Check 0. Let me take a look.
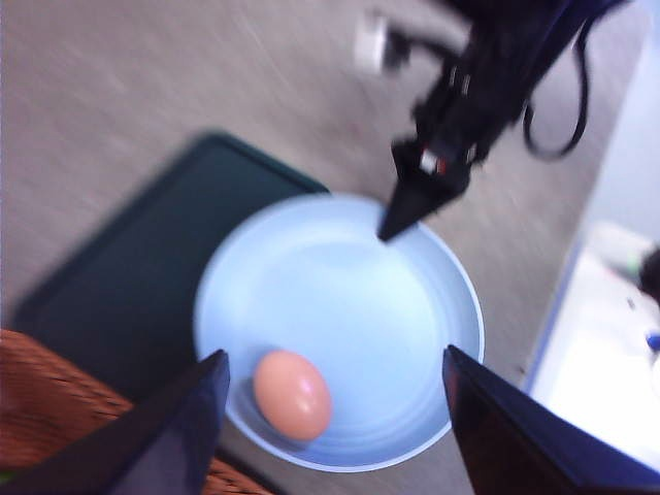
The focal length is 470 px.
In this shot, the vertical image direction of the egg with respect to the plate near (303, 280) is down.
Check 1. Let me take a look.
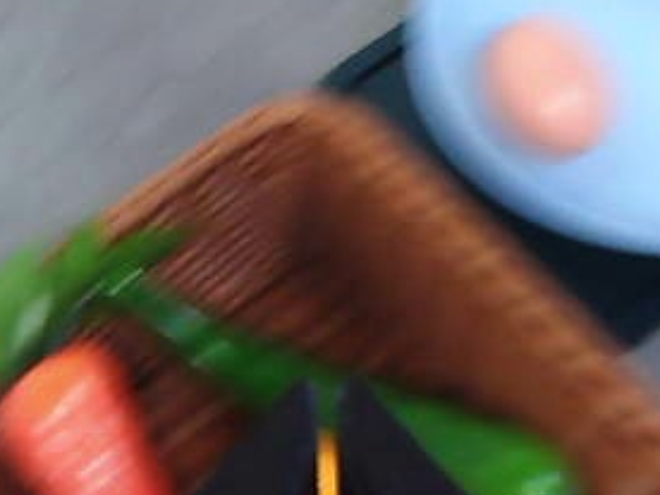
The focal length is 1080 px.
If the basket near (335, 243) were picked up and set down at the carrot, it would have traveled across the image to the left.
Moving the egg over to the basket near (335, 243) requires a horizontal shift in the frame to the left.
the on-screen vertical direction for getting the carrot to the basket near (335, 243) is up
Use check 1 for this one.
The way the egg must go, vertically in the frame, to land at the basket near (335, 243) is down.
